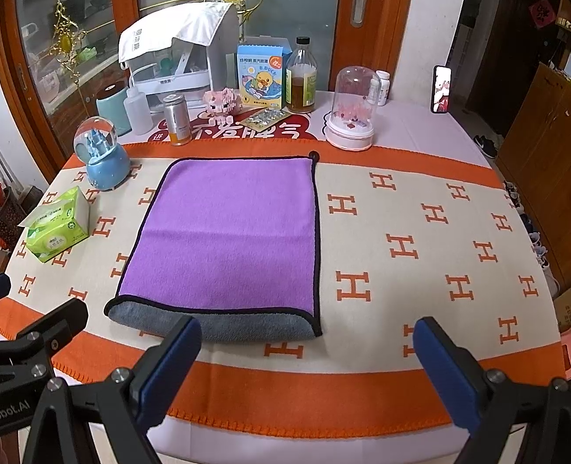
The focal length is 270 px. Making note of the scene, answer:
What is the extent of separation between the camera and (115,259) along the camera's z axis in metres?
0.38

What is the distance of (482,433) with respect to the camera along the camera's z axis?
0.04 meters

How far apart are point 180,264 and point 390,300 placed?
0.30 meters

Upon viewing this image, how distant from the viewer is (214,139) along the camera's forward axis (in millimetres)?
563

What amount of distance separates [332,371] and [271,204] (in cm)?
26.8

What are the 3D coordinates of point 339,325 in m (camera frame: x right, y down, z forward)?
(0.067, 0.117, 0.318)

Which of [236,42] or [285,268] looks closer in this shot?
[285,268]

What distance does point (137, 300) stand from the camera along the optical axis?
12.36 inches

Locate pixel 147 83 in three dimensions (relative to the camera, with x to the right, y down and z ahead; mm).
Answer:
(-378, -400, 574)

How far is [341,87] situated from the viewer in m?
0.46

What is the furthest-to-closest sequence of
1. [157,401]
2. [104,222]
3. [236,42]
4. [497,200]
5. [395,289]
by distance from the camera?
[236,42], [497,200], [104,222], [395,289], [157,401]

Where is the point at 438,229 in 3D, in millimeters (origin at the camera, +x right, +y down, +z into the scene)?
(264, -6, 410)

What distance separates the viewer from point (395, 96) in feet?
2.36

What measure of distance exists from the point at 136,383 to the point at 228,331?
0.794 feet

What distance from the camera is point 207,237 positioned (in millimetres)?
395

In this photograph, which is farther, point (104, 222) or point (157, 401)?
point (104, 222)

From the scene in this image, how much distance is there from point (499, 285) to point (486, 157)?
2.25 meters

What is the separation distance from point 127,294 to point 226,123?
45.2 centimetres

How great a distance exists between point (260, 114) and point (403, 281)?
504mm

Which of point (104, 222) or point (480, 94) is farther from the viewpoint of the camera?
point (480, 94)

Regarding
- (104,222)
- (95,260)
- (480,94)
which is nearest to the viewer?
(95,260)

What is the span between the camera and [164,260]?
37.0cm

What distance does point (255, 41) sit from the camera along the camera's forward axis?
52.7cm
